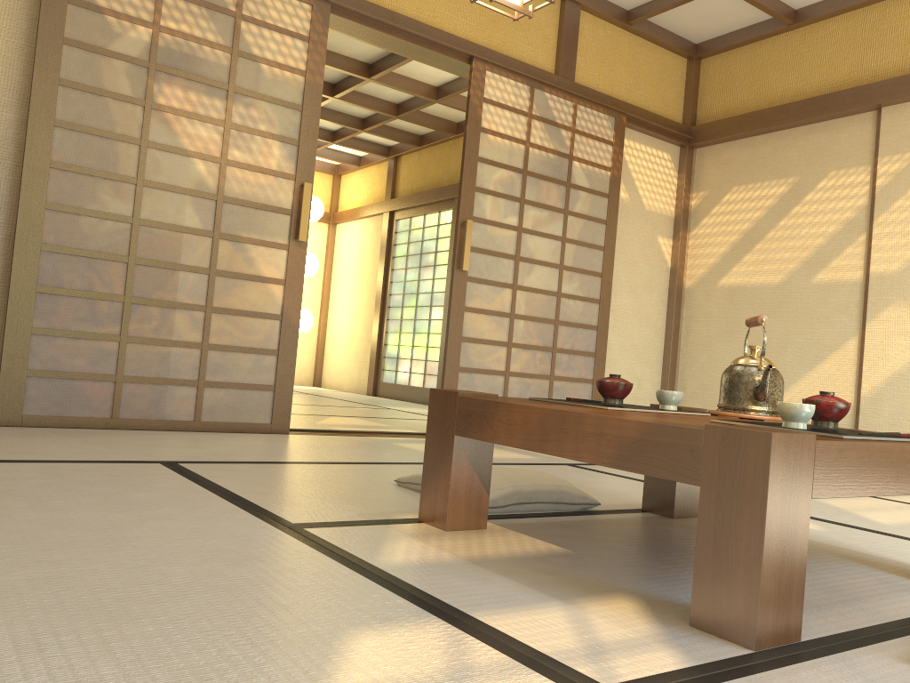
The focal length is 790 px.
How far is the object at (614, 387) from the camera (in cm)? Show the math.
Edges: (596, 386), (633, 386)
True span: about 10.0 cm
Span in the image = 633 - 596 = 37 px
Depth = focal length * true span / span in the image = 790 * 10.0 / 37 = 213.5 cm
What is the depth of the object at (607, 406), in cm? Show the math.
Edges: (529, 397), (709, 412)
True span: about 49.5 cm
Span in the image = sqrt((709 - 529)^2 + (412 - 397)^2) = 181 px
Depth = focal length * true span / span in the image = 790 * 49.5 / 181 = 216.0 cm
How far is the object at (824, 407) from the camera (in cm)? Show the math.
Edges: (803, 403), (849, 403)
True span: about 10.4 cm
Span in the image = 849 - 803 = 46 px
Depth = focal length * true span / span in the image = 790 * 10.4 / 46 = 178.6 cm
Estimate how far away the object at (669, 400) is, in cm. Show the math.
Edges: (656, 396), (683, 396)
True span: about 7.6 cm
Span in the image = 683 - 656 = 27 px
Depth = focal length * true span / span in the image = 790 * 7.6 / 27 = 222.4 cm
